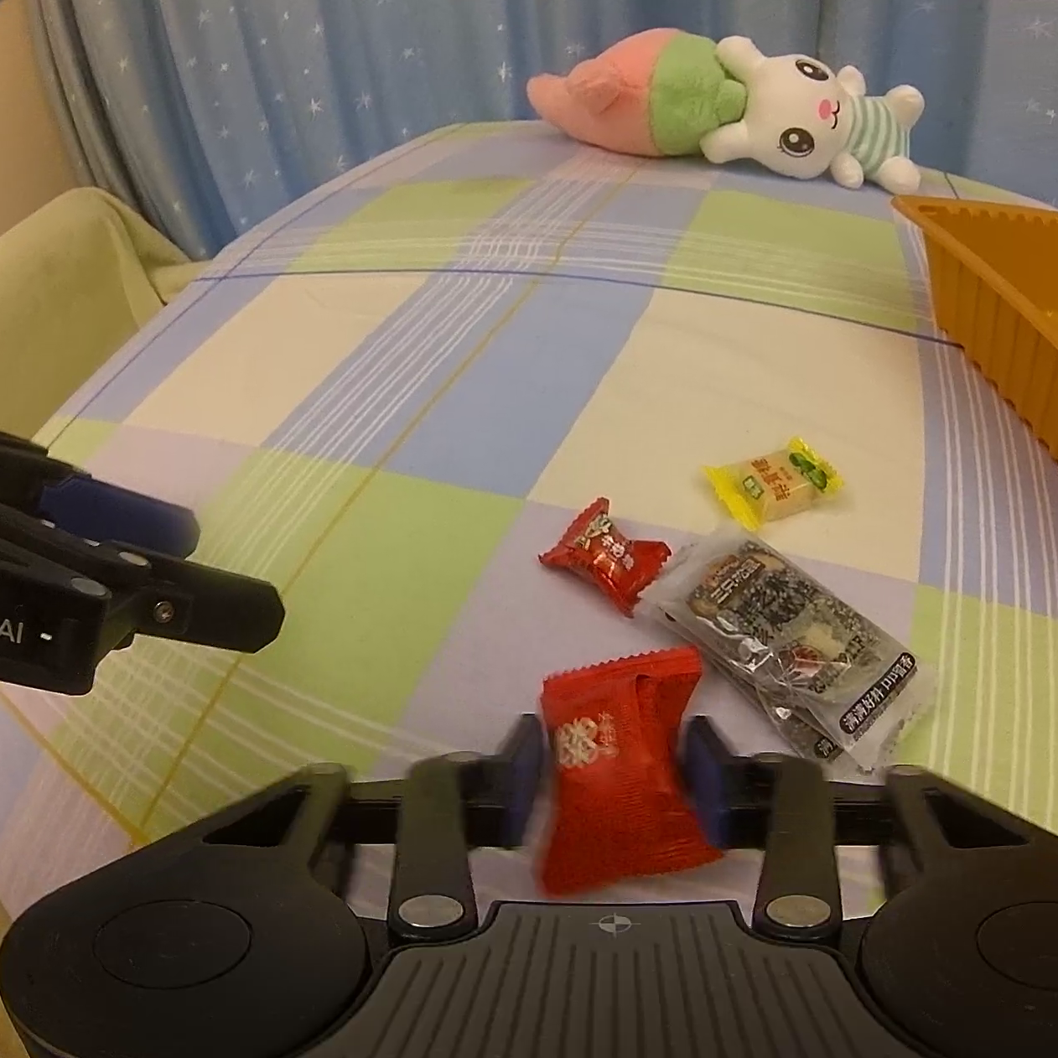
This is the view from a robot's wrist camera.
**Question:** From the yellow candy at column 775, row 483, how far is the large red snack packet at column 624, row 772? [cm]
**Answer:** 12.2

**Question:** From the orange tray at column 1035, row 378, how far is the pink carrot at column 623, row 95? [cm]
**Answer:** 40.1

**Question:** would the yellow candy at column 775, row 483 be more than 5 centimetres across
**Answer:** No

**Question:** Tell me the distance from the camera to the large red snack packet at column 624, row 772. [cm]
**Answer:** 14.4

